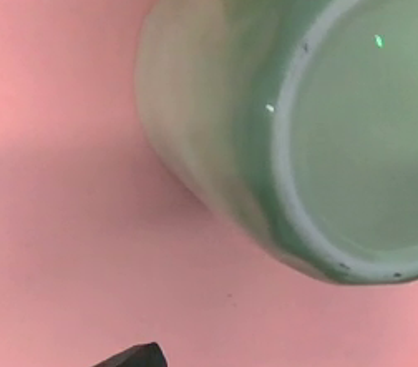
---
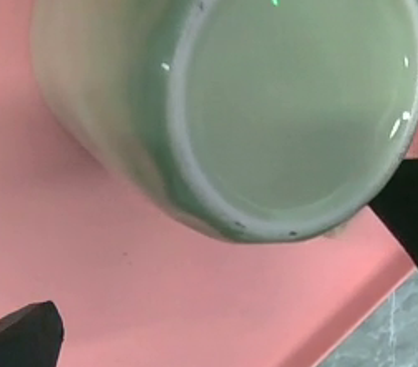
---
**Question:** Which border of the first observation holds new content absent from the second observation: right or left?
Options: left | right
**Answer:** left

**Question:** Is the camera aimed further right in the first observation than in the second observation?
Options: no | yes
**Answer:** no

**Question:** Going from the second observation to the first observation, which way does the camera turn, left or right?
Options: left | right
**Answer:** left

